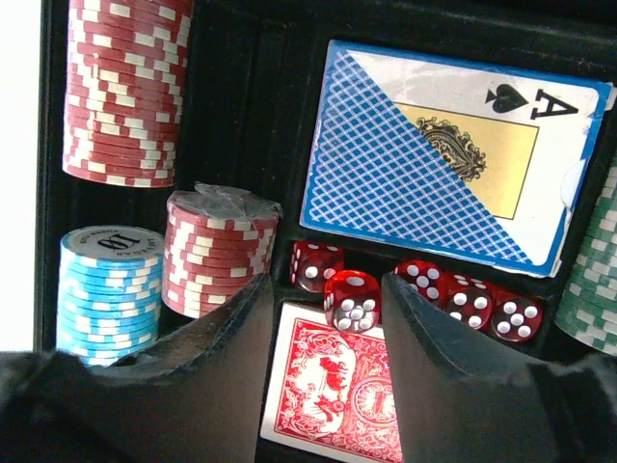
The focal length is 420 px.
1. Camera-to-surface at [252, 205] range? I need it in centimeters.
14.8
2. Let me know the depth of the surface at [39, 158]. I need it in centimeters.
16.1
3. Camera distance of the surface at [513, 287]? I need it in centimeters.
14.6
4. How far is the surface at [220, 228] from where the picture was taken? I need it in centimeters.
13.9
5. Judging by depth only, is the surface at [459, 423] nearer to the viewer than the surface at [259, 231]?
Yes
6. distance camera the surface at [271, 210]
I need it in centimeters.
15.0
